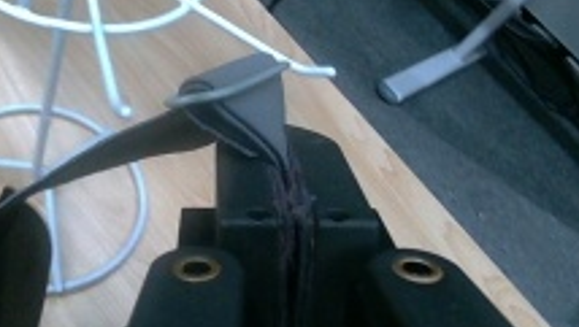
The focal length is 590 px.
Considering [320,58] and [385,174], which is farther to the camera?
[320,58]

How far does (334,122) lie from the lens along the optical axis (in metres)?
0.521

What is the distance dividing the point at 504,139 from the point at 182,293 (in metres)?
1.705

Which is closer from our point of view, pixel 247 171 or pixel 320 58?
pixel 247 171

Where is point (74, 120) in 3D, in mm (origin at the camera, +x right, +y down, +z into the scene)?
(-152, -31, 400)

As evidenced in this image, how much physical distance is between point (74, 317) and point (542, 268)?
1337mm

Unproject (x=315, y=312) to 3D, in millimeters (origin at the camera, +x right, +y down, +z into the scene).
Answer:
(3, 21, 84)

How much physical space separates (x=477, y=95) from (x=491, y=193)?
33.1cm

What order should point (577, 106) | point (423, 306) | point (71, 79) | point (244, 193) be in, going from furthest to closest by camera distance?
point (577, 106), point (71, 79), point (244, 193), point (423, 306)

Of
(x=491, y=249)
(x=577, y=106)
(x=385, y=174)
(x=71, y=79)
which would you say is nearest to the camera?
(x=71, y=79)

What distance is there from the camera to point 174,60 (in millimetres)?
475

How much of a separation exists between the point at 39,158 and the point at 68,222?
0.061m

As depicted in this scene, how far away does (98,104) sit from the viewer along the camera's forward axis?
16.48 inches

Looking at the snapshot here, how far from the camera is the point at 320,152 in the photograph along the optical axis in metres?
0.111

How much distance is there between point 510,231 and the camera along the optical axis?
147.5cm

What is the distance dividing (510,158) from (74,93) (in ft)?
4.662

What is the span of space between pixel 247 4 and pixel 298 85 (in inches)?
3.91

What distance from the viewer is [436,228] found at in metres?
0.509

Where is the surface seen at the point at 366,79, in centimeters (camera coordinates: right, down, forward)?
(19.2, -21.7, 154.7)

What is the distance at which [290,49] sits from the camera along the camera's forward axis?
54.7cm

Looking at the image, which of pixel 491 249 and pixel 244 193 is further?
pixel 491 249

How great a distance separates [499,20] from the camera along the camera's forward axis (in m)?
1.614

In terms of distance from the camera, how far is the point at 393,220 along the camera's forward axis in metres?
0.491
